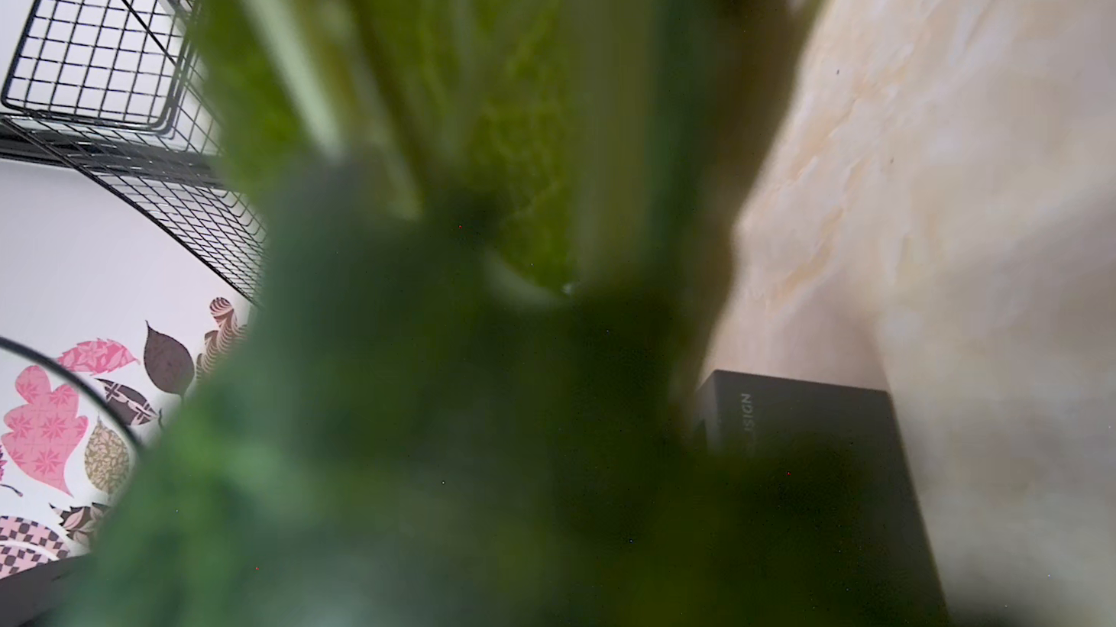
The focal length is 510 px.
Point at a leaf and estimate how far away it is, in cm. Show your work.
Pixel: (47, 431)
Opposite edges: (4, 416), (81, 438)
Span in pixels = √((81 − 4)² + (438 − 416)²) = 80 px
Real span ≈ 8.9 cm
Distance from the camera = focal length × real span / span in pixels = 510 × 8.9 / 80 = 56.7 cm
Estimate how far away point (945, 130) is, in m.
0.158
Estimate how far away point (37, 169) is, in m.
0.656
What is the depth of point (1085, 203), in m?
0.114
